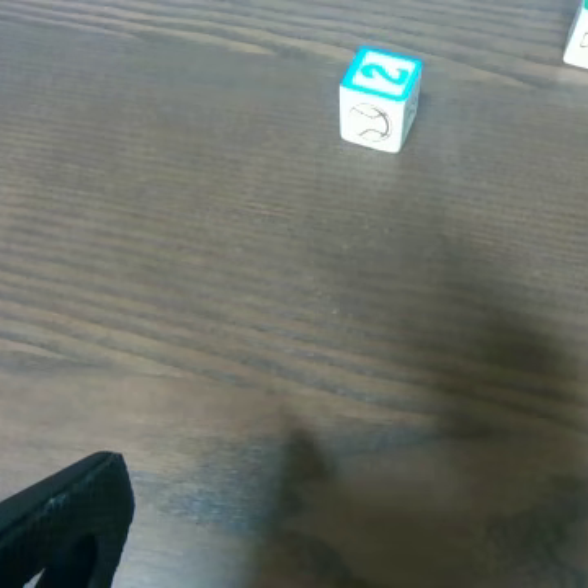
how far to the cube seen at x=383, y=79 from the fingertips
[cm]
Around 18 centimeters.
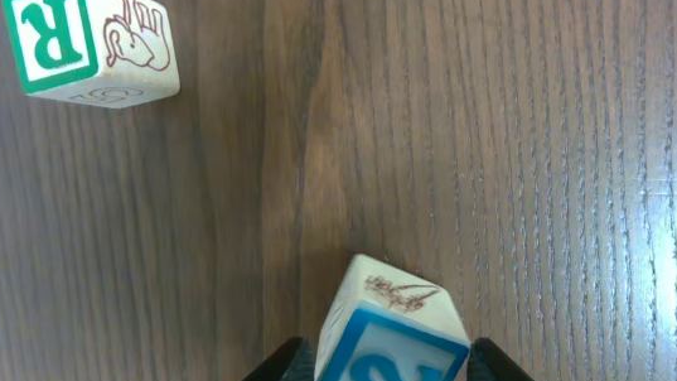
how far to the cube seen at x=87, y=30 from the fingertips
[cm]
Around 12 centimeters.
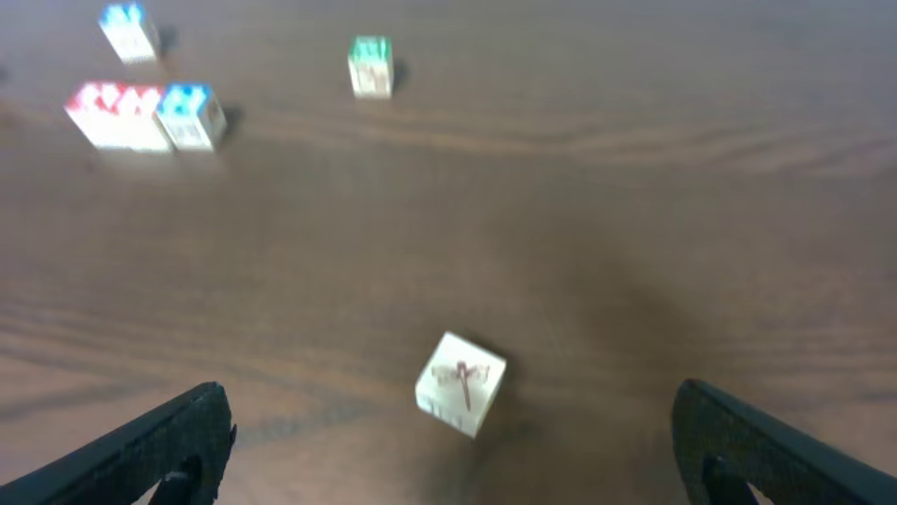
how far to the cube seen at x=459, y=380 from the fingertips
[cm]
Around 10 centimeters.
